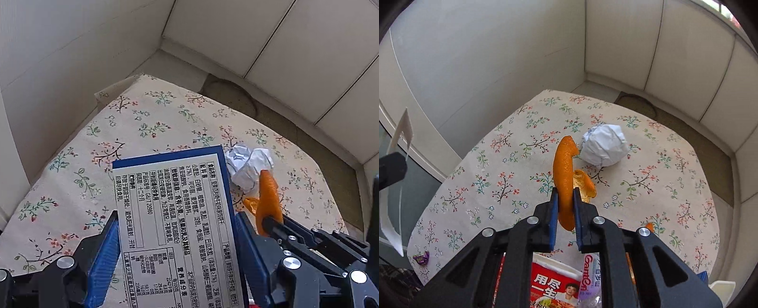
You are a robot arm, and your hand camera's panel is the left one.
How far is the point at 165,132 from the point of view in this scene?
0.383 metres

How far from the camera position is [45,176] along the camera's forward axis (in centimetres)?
27.2

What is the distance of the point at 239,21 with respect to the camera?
795mm

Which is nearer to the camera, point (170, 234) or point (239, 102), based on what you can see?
point (170, 234)

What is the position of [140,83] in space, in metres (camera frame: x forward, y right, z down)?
(0.435, -0.093, -0.136)

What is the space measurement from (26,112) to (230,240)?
16.53 inches

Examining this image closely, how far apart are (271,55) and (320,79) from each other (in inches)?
8.92

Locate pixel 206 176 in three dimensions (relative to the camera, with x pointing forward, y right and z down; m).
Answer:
(0.113, 0.008, 0.011)

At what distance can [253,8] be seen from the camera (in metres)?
0.740

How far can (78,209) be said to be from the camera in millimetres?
260

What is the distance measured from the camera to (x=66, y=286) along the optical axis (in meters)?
0.064

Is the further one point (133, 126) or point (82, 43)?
point (82, 43)

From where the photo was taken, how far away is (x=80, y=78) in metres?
0.502

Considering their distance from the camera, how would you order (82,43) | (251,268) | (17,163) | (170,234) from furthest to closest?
(82,43) → (17,163) → (170,234) → (251,268)

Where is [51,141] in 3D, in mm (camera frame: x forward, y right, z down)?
(506, -334, -31)

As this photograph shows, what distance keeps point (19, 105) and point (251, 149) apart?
423 mm

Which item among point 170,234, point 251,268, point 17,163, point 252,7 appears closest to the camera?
point 251,268

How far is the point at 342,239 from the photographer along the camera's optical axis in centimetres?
18.3

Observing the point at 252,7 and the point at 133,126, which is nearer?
the point at 133,126

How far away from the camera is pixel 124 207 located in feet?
0.354

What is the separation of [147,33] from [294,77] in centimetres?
60.5

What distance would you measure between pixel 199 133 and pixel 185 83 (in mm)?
604

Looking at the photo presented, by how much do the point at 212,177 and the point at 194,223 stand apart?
0.077 ft
